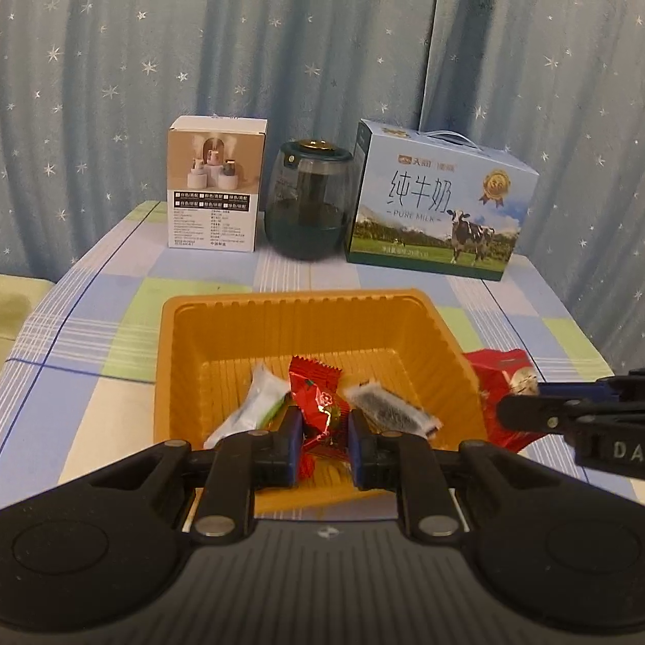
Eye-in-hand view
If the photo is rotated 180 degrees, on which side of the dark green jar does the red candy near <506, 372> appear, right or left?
left
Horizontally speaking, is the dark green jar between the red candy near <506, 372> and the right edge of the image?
no
